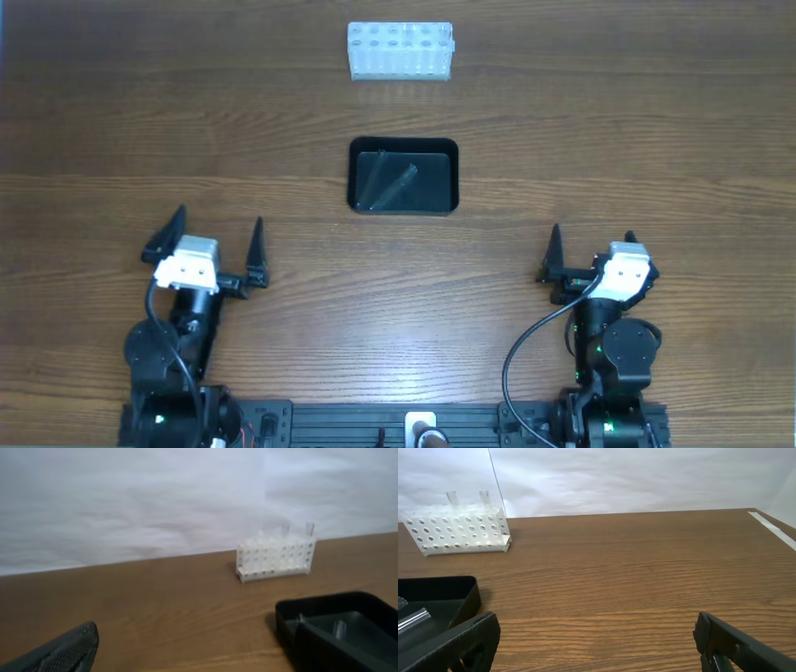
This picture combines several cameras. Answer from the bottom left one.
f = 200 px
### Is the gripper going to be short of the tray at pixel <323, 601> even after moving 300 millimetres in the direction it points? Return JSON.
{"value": false}

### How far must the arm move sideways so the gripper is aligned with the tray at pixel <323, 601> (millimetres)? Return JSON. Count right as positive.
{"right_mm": 218}

